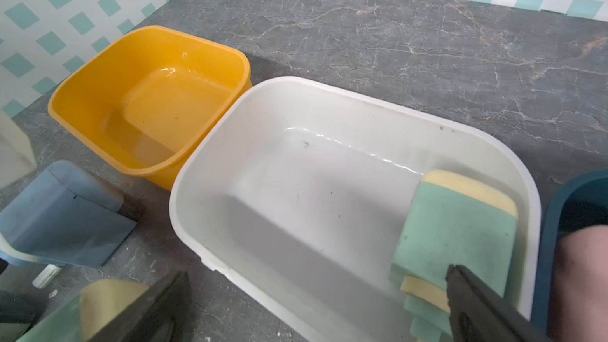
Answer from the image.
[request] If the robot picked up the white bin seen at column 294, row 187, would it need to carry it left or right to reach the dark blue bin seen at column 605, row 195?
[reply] Right.
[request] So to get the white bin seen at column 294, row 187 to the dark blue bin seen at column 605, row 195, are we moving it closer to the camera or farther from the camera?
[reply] Closer.
